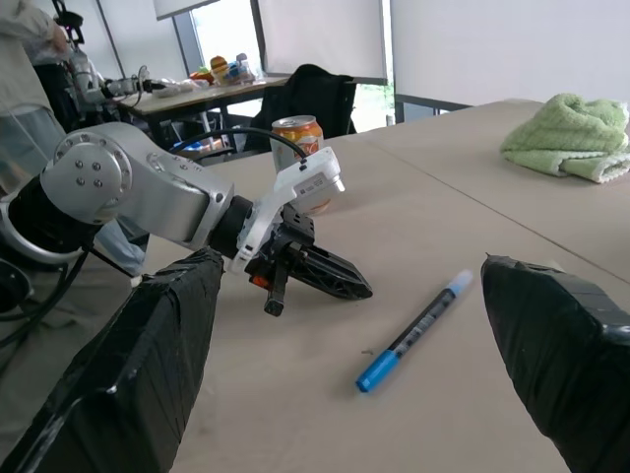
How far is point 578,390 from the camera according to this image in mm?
65

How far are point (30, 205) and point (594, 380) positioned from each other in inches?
12.32

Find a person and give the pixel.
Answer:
(25, 59)

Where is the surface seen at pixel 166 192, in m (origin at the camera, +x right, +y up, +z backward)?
(-0.094, 0.028, -0.254)

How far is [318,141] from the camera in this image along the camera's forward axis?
0.46 meters

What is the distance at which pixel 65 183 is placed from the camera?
0.816ft

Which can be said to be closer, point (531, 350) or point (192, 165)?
point (531, 350)

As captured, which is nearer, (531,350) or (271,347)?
(531,350)

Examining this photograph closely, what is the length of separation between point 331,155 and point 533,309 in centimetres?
19.3

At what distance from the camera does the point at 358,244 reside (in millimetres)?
384

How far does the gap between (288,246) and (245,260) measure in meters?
0.03

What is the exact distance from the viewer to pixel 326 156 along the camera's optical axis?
0.840 feet

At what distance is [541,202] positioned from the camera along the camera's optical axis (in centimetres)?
41.1

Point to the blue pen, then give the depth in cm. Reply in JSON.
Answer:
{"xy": [413, 330], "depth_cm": 25.8}

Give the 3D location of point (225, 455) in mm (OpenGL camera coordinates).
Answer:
(-47, -121, -213)

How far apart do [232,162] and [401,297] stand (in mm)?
527

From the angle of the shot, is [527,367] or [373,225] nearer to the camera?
[527,367]

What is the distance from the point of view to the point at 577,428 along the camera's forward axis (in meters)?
0.07

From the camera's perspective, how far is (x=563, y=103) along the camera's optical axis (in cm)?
44.3
